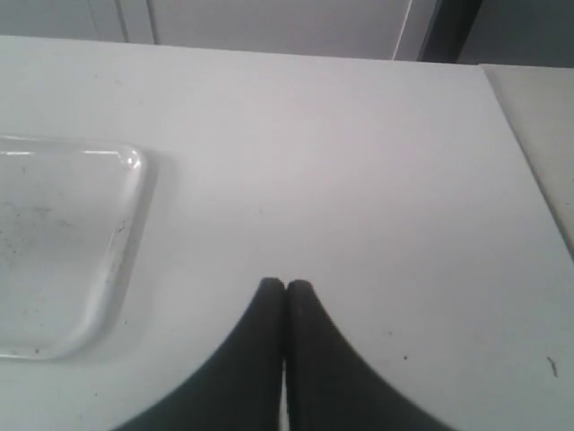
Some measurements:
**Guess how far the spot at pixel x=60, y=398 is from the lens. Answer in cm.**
~27.8cm.

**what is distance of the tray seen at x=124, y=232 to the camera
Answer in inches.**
~13.9in.

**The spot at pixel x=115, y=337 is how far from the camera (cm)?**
~30.3cm.

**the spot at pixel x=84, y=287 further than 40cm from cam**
No.

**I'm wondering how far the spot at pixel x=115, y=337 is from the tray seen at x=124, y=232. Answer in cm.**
~8.4cm.

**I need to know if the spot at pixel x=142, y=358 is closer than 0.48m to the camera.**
Yes.

